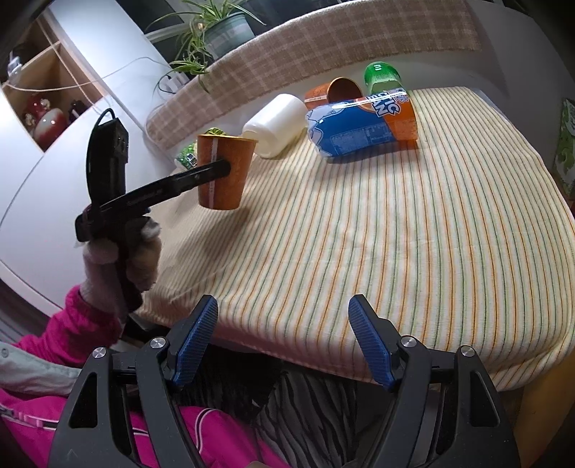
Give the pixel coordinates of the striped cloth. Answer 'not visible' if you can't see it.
column 395, row 223
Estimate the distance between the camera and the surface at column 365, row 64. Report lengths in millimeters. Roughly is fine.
~304 millimeters
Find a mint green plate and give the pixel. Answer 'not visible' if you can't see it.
not visible
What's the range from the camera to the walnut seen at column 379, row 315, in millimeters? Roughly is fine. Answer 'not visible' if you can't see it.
not visible
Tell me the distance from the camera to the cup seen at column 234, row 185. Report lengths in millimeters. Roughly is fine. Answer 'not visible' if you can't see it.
~232 millimeters
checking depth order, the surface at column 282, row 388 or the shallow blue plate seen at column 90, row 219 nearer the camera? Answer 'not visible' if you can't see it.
not visible
